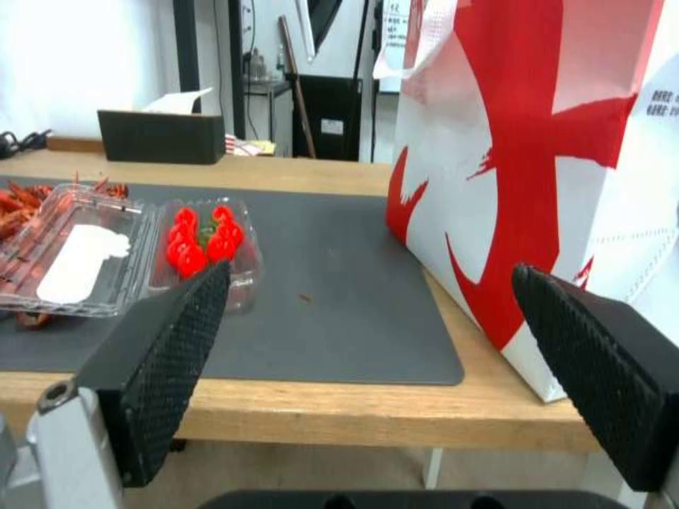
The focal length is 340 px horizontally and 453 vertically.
> Can you tell if point (553, 340) is more than 2 inches away from the camera? Answer yes or no.
yes
> How far would I have to move to get from point (21, 326) to point (88, 191) in a straight line in inches? Reply in plain English.
Roughly 6.5 inches.
> Depth of point (57, 112) from the viewer in inches? Reply in plain English.
About 30.6 inches from the camera.
> Looking at this photo, what's the depth of point (88, 191) in inches? Reply in plain English.
16.3 inches.
